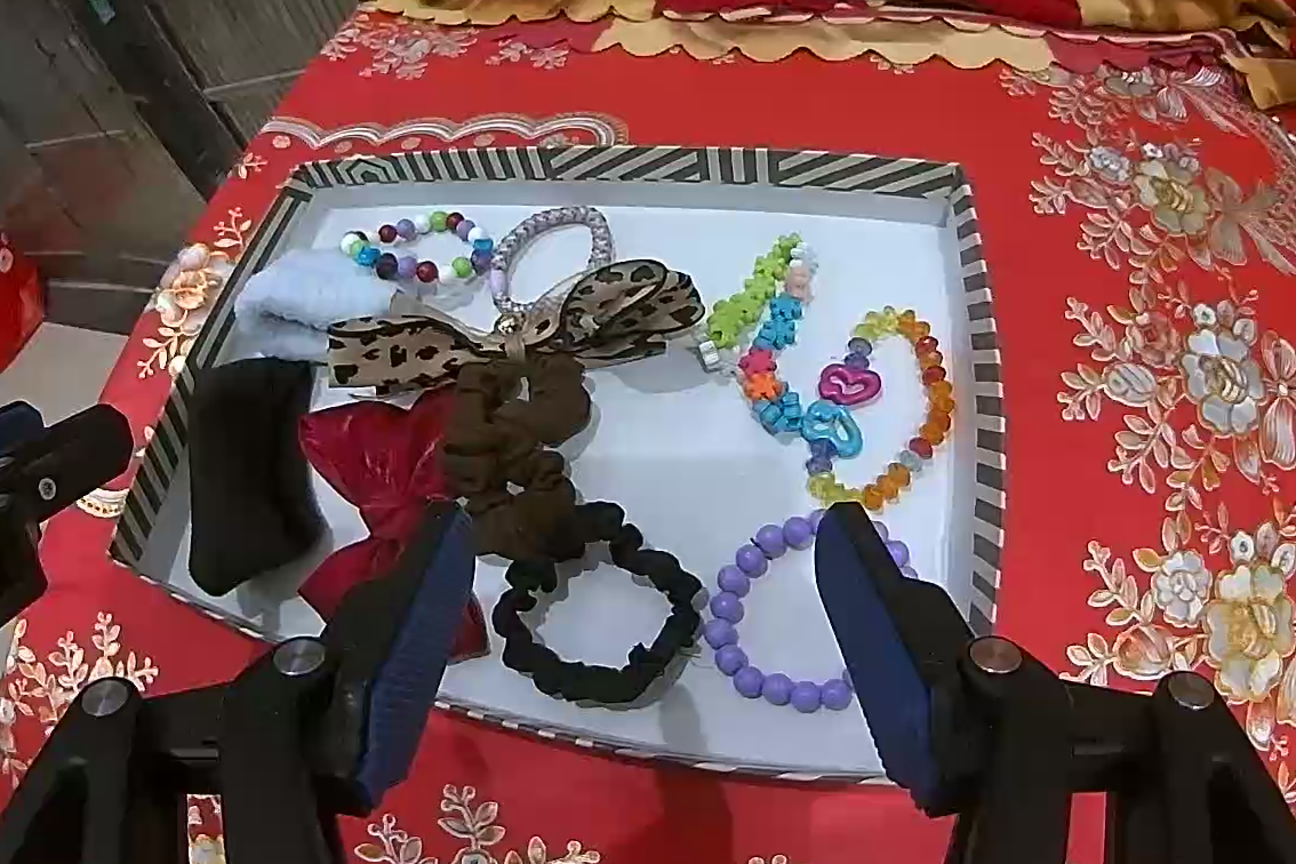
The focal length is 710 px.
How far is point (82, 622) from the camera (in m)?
0.25
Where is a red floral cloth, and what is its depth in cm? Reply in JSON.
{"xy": [1233, 484], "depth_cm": 19.8}
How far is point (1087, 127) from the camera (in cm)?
31.1
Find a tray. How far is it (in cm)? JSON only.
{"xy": [674, 447], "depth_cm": 25.3}
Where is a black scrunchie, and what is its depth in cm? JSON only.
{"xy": [599, 519], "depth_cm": 22.1}
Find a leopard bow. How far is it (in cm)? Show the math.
Pixel: (617, 313)
Edges: (328, 360), (699, 299)
Size in the image = sqrt((699 - 328)^2 + (360 - 299)^2) = 376 px
Physical size ≈ 13.7 cm
Distance = focal length * physical size / size in the image = 710 * 13.7 / 376 = 25.9 cm
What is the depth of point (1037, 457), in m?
0.23
